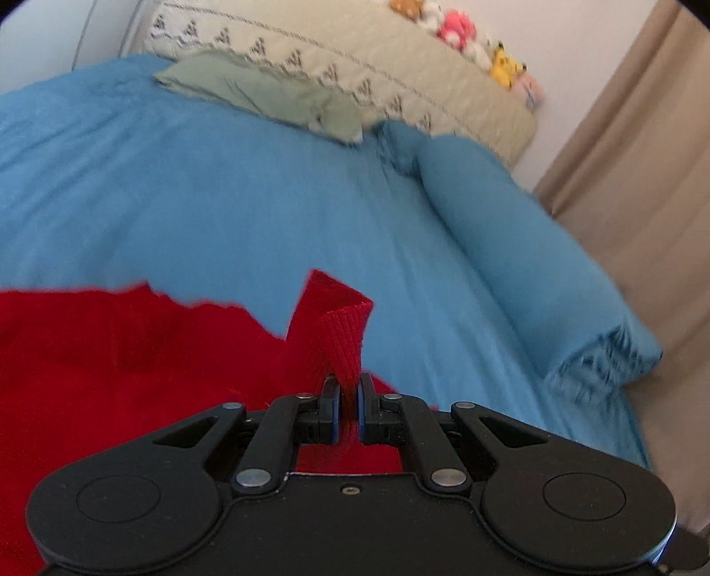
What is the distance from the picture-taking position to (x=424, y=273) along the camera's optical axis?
52.5 cm

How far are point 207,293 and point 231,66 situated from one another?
873mm

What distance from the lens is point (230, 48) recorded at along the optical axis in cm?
90.6

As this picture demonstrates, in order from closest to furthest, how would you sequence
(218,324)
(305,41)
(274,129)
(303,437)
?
(303,437)
(218,324)
(274,129)
(305,41)

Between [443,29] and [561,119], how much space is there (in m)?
0.70

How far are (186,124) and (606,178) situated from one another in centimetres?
125.0

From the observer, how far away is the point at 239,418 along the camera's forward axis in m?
0.09

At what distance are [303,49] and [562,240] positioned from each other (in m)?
1.12

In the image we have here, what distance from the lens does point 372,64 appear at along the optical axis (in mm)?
1049

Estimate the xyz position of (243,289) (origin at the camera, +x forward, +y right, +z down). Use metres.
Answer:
(0.305, -0.103, -0.016)

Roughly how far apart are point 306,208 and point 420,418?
1.481ft

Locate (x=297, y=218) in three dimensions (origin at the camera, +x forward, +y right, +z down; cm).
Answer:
(45.6, -7.7, -12.5)

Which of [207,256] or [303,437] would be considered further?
[207,256]

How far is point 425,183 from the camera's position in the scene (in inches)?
35.03

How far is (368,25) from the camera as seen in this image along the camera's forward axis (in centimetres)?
94.9

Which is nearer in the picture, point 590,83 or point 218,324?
point 218,324

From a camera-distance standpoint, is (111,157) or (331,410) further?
(111,157)

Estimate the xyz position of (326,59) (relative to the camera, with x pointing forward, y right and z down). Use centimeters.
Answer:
(101.0, -9.6, -94.6)

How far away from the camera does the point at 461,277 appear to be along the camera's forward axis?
0.58m

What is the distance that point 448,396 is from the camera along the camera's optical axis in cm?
34.3

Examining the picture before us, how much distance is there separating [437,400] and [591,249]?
94.7cm

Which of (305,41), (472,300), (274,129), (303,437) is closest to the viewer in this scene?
(303,437)

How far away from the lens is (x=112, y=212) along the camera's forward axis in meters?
0.28
